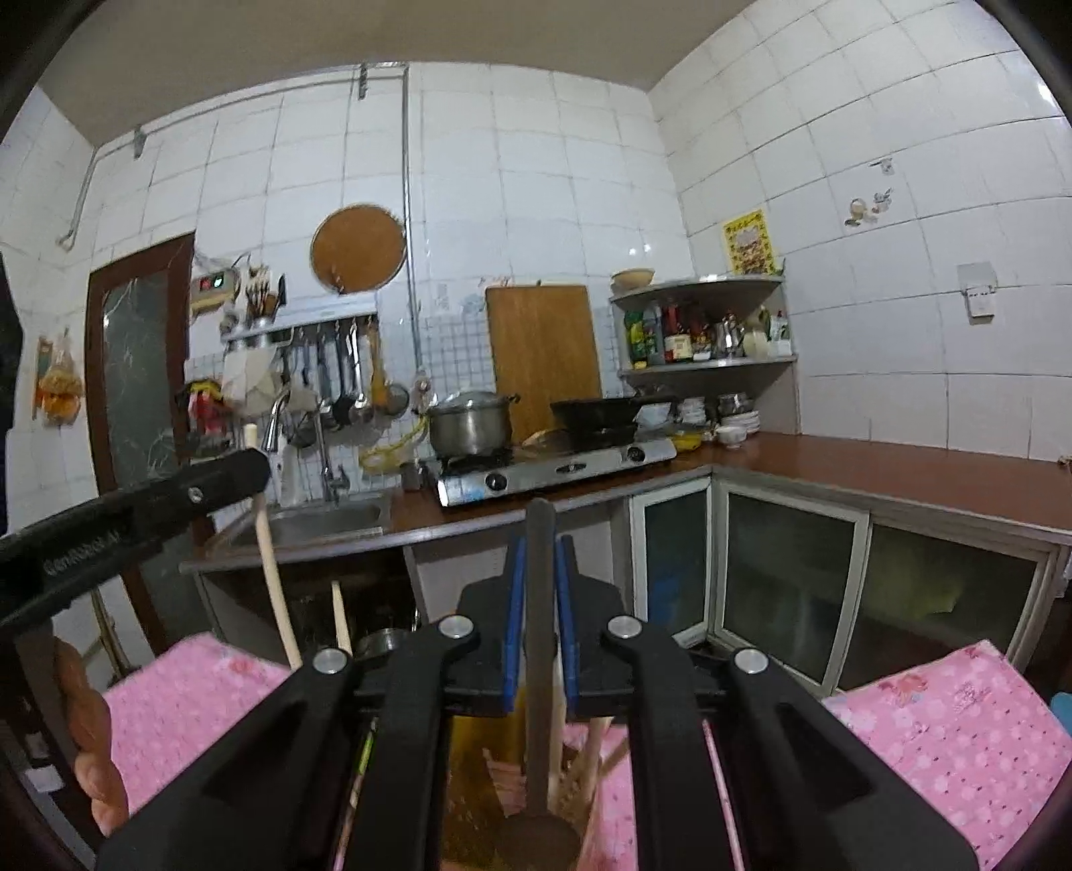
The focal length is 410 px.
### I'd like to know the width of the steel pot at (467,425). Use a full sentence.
For the steel pot at (467,425), the width is 9.2 inches.

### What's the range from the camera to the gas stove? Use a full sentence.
Along the camera's viewing axis, the gas stove is 41.9 inches out.

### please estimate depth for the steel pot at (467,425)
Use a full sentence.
The depth of the steel pot at (467,425) is 44.3 inches.

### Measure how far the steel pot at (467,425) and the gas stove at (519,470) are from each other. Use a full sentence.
The distance separating the steel pot at (467,425) and the gas stove at (519,470) is roughly 7.8 inches.

